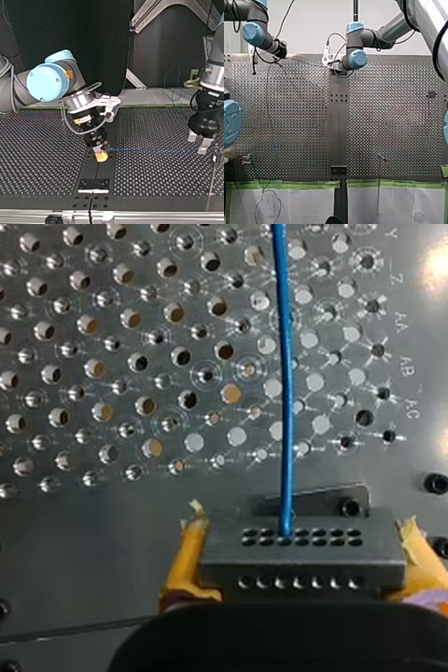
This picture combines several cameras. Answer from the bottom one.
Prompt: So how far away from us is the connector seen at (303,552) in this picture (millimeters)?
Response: The depth is 109 millimeters.

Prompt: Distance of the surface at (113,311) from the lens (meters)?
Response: The camera is 0.270 meters from the surface at (113,311).

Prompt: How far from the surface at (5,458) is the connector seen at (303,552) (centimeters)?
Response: Just about 20.5 centimeters.

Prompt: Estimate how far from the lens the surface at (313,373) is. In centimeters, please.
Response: Somewhere near 26.0 centimeters.

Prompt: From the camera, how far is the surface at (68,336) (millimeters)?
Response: The depth is 272 millimeters.

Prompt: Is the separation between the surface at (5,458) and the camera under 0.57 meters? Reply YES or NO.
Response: YES

